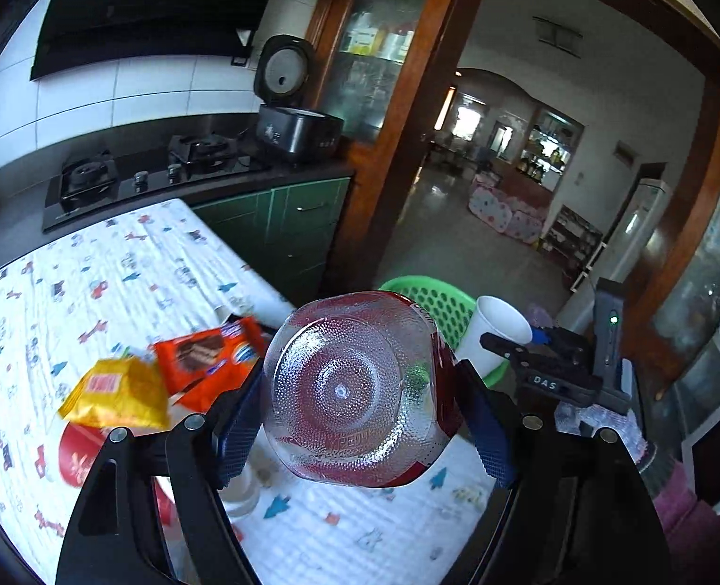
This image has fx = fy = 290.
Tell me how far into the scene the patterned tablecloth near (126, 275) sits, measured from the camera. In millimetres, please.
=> 345 mm
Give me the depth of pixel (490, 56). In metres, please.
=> 3.219 m
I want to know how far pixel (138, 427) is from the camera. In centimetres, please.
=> 14.9 cm
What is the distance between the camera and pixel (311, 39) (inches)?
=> 38.0 in
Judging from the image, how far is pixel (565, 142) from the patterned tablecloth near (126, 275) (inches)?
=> 203.8 in
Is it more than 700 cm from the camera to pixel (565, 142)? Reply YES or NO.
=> NO
